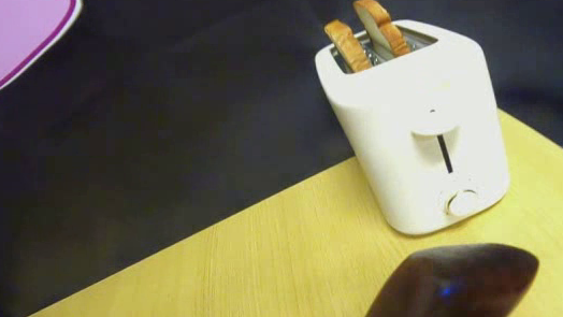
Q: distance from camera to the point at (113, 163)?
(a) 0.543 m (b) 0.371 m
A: b
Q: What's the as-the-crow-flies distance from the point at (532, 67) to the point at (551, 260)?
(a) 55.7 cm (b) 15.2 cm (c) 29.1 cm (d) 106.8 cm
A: c
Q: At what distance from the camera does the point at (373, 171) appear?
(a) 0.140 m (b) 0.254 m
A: b
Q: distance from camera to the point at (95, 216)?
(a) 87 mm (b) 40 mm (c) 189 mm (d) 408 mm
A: d
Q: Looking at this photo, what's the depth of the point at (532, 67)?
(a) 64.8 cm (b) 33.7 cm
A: b
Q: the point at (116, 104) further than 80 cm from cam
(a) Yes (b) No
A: b
